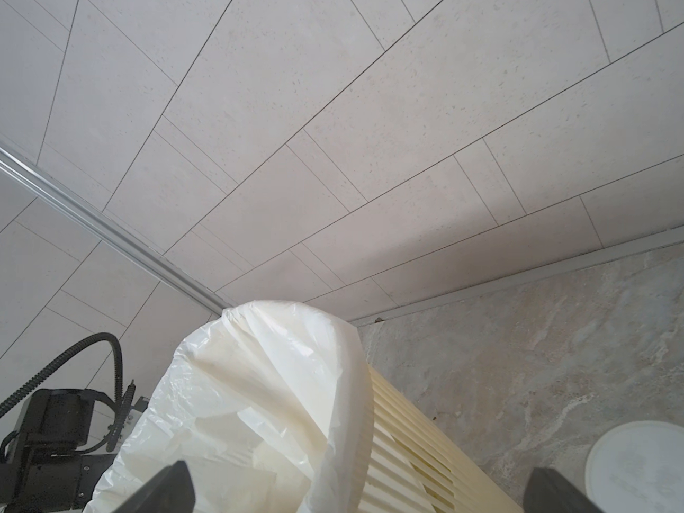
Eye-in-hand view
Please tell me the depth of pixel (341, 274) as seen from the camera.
approx. 0.647 m
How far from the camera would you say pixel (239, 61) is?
approx. 0.419 m
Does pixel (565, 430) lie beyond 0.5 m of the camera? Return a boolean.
false
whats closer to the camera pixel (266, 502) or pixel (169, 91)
pixel (266, 502)
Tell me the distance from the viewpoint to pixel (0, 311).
approx. 0.607 m
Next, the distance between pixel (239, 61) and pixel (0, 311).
approx. 0.565 m
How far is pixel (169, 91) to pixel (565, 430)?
approx. 0.586 m
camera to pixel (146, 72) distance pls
approx. 0.464 m
